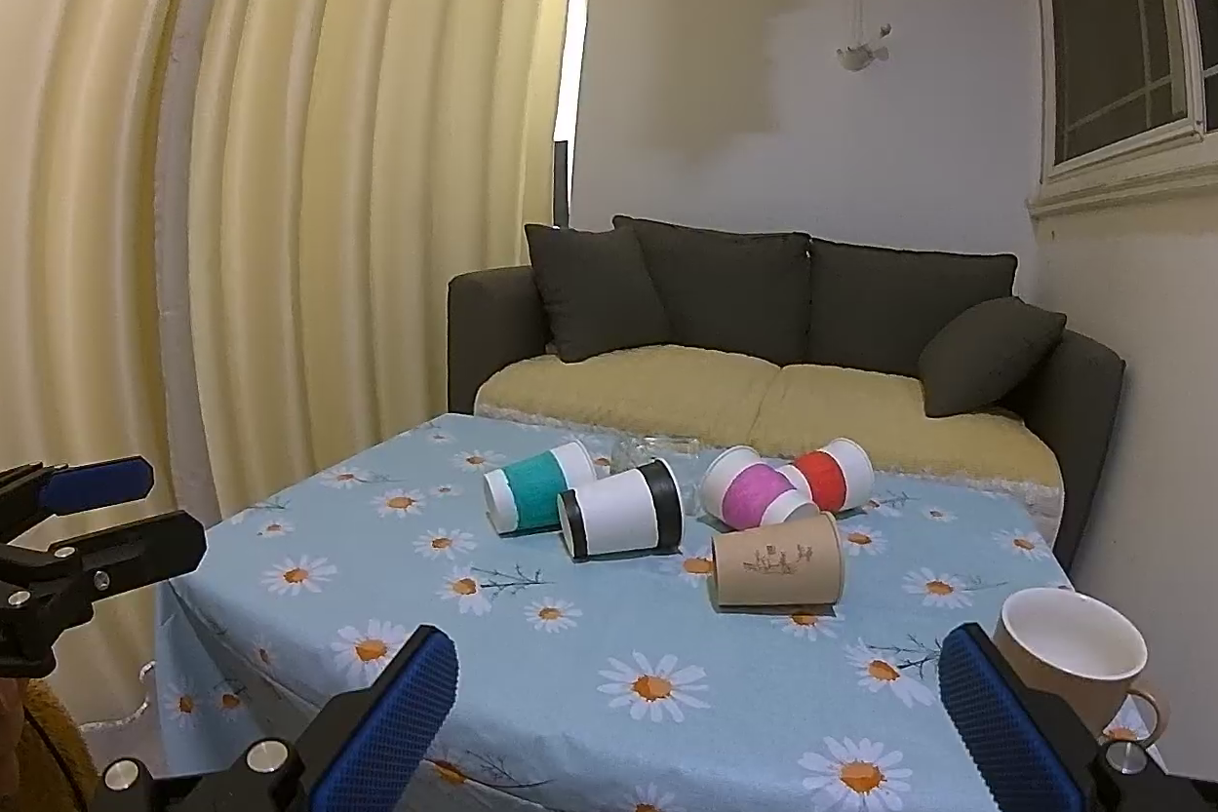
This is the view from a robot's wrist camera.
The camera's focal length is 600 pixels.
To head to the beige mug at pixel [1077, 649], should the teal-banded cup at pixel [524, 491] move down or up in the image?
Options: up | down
down
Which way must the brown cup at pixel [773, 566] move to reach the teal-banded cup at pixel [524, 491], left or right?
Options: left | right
left
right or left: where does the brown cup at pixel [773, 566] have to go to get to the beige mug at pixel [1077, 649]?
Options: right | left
right
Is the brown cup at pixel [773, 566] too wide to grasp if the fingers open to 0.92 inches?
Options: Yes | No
Yes
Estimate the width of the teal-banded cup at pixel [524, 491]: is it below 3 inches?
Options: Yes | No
Yes
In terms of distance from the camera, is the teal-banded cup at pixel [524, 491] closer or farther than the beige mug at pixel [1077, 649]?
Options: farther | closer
farther
